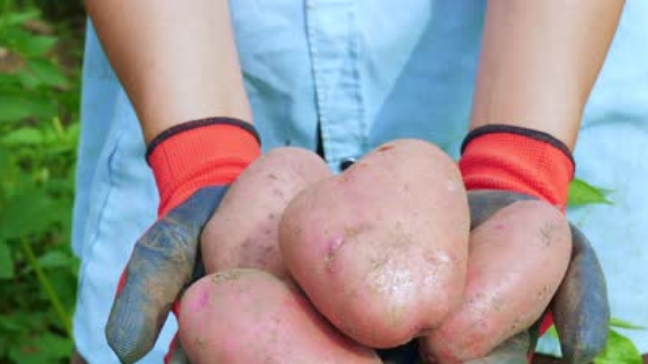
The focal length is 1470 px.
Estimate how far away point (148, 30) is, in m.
1.020
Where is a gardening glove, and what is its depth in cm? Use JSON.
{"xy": [177, 249], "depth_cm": 94.9}
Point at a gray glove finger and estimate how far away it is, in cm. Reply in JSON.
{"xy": [158, 275], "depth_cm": 92.6}
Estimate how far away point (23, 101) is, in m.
1.290
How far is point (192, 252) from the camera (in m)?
0.965
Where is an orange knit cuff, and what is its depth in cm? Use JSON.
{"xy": [200, 156], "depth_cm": 100.0}
